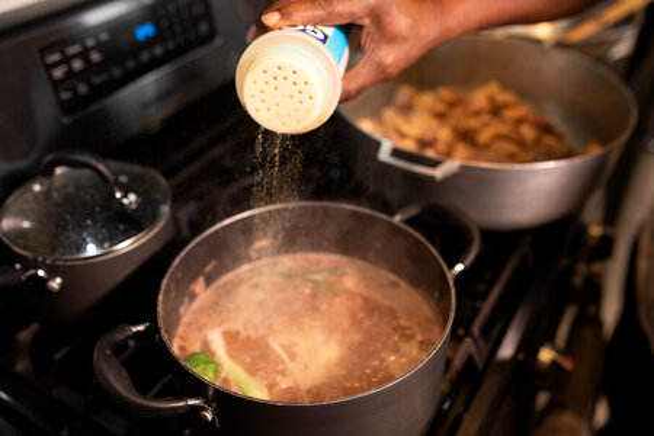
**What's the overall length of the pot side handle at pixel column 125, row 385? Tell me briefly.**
It's about 9.7 cm long.

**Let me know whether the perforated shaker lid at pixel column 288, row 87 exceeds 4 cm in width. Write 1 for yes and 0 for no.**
1

